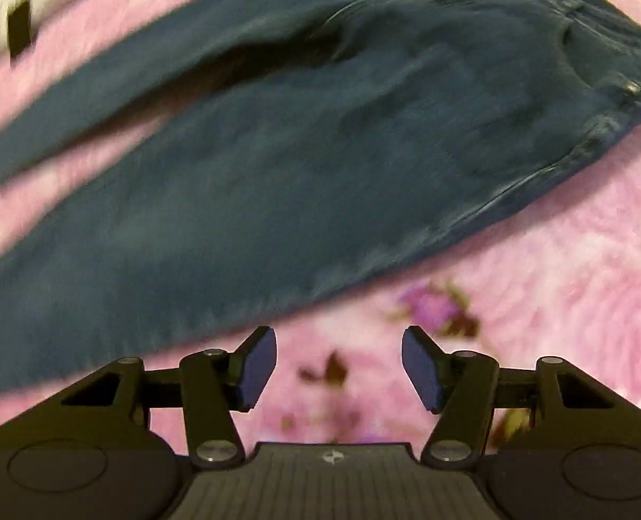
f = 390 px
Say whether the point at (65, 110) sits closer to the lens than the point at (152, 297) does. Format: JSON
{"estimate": false}

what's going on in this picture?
a pair of dark blue jeans is laid out on a pink floral blanket, with an open black two-fingered gripper at the bottom of the view.

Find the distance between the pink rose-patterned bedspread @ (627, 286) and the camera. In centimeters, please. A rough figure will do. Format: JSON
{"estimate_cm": 19}

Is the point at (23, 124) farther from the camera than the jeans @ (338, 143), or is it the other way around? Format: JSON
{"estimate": "point at (23, 124)"}

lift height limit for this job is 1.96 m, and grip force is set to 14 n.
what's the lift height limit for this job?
the lift height limit is 1.96 m.

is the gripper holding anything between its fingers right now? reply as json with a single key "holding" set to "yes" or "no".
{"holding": "no"}

